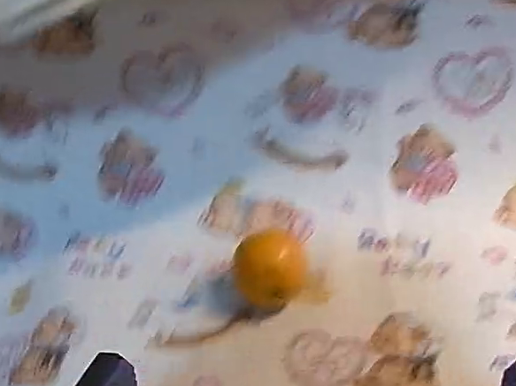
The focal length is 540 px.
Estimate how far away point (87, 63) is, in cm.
21.0
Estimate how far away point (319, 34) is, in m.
0.21
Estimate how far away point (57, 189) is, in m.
0.23
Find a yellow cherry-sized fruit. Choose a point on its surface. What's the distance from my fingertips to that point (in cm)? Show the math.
Where the fingertips would meet: at (313, 357), depth ≈ 13.1 cm
Yellow cherry-sized fruit: at (270, 260), depth ≈ 19.2 cm
Ahead = object depth - fingertip depth = 19.2 - 13.1 = 6.1 cm
Right of the fingertips ≈ -1.5 cm
Down from the fingertips ≈ -1.9 cm
Straight-line distance = √(ahead² + right² + down²) = √(6.1² + (-1.5)² + (-1.9)²) = 6.6 cm
